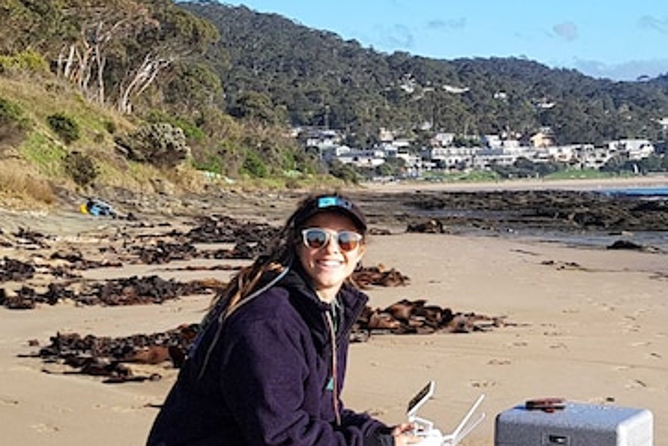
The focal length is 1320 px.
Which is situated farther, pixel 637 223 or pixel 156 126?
pixel 156 126

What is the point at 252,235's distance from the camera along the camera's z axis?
2358 cm

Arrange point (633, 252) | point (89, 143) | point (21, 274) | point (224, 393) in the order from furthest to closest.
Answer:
point (89, 143) > point (633, 252) > point (21, 274) > point (224, 393)

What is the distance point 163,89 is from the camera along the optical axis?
73.0 m

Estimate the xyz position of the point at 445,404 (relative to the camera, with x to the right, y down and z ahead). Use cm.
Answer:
(62, 101, 730)

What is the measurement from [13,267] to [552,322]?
20.3 ft

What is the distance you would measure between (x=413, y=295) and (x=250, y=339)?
10075 millimetres

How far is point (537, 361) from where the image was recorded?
8.80 meters

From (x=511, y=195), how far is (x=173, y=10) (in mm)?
20412

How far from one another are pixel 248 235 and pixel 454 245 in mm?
3906

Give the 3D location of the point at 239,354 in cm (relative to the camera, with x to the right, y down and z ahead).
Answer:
(-26, 36, 366)

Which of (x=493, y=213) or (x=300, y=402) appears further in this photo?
(x=493, y=213)

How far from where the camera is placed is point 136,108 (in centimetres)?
6425

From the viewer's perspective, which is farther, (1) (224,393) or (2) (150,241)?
(2) (150,241)

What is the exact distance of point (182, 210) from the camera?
34.8 m

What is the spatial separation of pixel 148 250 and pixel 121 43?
46.3 meters

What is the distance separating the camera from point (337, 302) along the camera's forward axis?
399 cm

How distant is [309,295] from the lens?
3.82 m

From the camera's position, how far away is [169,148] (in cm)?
4697

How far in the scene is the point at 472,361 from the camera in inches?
345

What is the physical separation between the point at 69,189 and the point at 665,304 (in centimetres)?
2171

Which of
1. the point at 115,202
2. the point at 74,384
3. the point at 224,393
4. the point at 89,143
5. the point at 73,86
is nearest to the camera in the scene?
the point at 224,393

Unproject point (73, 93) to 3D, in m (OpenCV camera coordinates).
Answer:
(-9.49, -4.70, 48.31)
